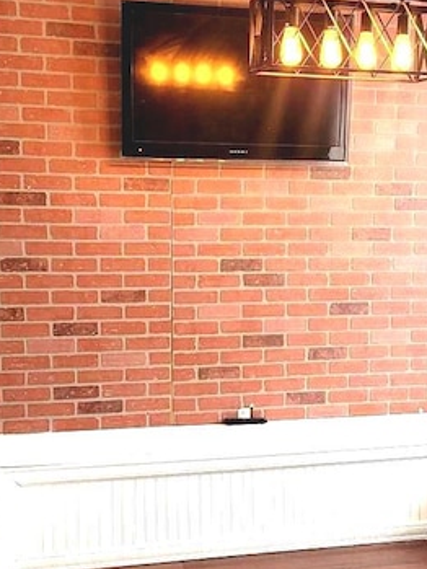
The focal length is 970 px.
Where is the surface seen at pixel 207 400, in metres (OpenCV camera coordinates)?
(-0.02, 0.54, 4.45)

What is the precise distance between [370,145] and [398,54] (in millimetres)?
1490

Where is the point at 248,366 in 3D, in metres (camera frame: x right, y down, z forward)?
(0.17, 0.38, 4.48)

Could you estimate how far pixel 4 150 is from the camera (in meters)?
4.17

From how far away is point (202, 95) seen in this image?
4.27 metres

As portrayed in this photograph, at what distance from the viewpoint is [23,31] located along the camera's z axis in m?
4.16

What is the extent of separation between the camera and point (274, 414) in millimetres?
4536

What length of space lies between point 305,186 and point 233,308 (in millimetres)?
659

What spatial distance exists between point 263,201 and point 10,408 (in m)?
1.45

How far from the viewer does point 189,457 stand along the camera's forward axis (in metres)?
4.03

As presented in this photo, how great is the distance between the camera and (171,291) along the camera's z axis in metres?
4.37

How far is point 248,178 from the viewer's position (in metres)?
4.41

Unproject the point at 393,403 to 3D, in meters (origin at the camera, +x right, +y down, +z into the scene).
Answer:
(0.89, 0.58, 4.68)

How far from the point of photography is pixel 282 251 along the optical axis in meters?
4.48

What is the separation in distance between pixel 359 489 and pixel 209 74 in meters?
1.95

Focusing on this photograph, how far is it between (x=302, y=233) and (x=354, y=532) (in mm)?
1386

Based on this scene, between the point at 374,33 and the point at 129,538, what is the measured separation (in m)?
2.28

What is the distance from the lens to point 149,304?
435 centimetres
